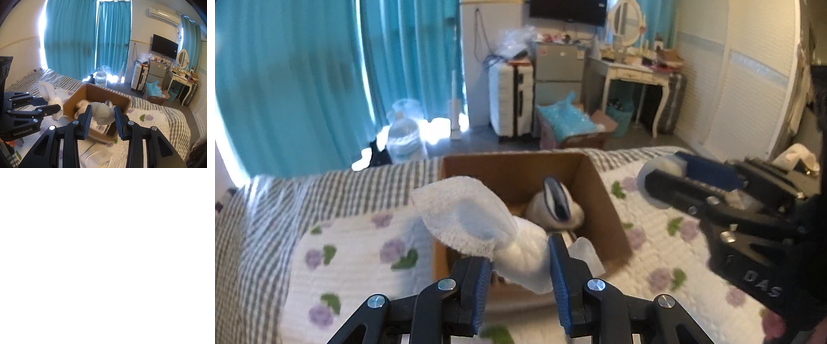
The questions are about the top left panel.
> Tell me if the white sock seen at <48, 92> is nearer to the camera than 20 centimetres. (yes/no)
yes
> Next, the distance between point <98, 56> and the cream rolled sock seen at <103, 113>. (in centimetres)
~224.7 centimetres
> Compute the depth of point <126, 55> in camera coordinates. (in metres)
~1.923 metres
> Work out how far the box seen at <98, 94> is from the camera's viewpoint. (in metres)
~0.380 metres
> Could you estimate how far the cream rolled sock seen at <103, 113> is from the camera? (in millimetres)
~106 millimetres
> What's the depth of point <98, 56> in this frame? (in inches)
~85.0 inches
